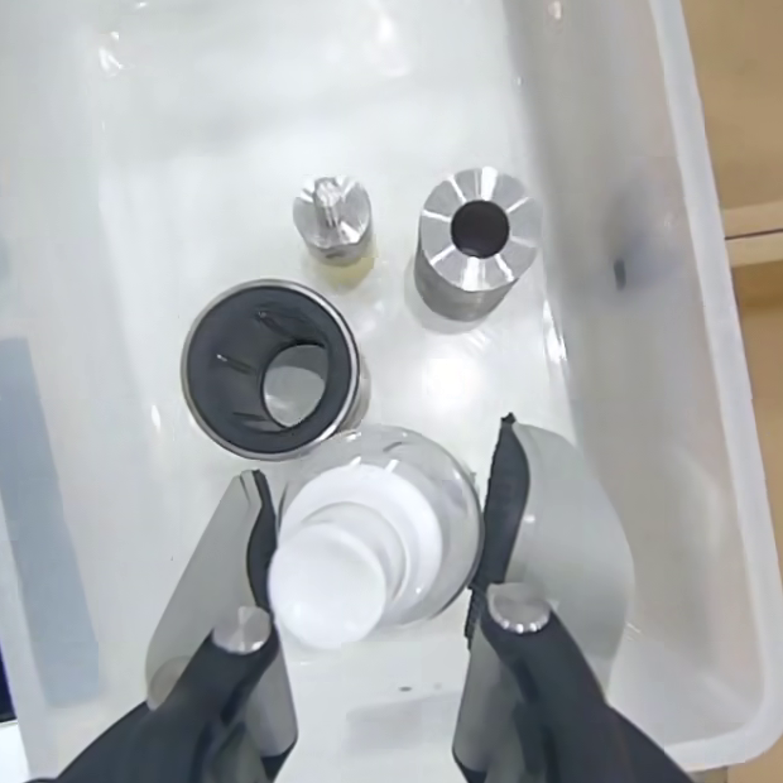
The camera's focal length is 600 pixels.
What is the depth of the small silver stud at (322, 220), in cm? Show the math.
Physical size ≈ 2.4 cm
Edge pixels: (294, 220), (370, 220)
Size in pixels = 370 - 294 = 76 px
Distance from the camera = focal length × physical size / size in pixels = 600 × 2.4 / 76 = 18.9 cm
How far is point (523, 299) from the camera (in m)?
0.24
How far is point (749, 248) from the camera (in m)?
0.17
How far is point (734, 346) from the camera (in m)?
0.14
